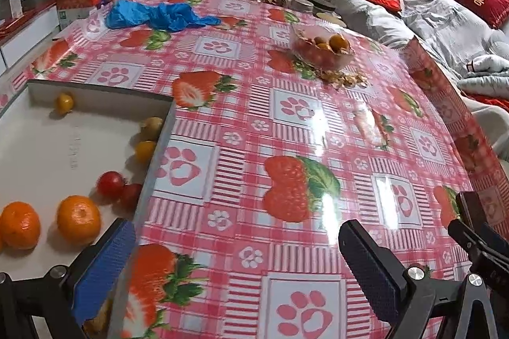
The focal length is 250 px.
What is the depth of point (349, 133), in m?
0.303
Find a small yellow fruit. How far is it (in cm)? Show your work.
Position in the image: (145, 151)
Endpoints: (139, 163), (147, 140)
Apparent size = √((147 - 139)² + (163 - 140)²) = 24 px
Actual size ≈ 2.2 cm
Distance = focal length · actual size / apparent size = 250 · 2.2 / 24 = 22.9 cm
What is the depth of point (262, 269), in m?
0.180
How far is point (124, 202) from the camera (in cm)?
18.2
